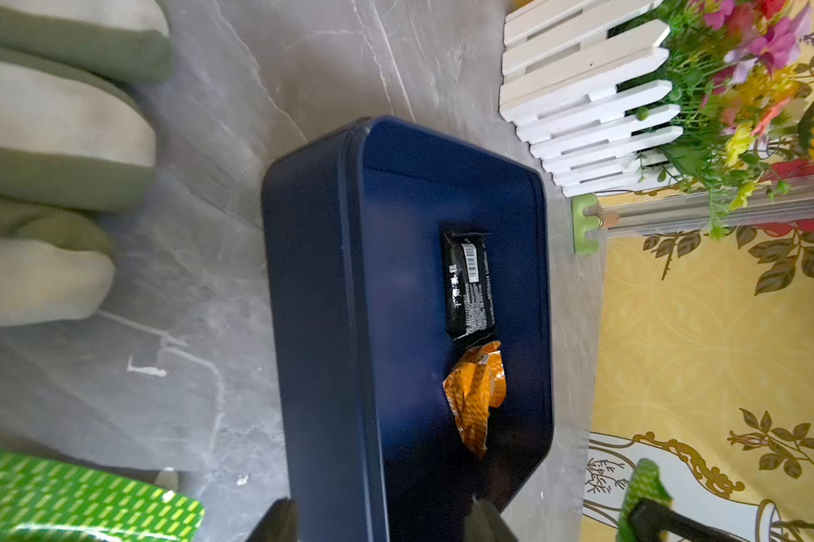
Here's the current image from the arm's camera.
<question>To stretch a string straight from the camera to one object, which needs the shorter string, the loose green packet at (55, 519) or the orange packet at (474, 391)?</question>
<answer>the loose green packet</answer>
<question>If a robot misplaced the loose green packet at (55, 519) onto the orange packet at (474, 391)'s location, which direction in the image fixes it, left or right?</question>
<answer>left</answer>
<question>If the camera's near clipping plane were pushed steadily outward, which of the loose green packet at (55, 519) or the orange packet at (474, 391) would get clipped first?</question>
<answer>the loose green packet</answer>
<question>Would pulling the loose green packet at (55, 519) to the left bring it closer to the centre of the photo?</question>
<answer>no</answer>
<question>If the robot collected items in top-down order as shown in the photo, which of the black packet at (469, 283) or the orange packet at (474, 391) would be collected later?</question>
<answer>the orange packet</answer>
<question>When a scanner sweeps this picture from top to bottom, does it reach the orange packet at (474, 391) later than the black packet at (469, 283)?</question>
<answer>yes</answer>
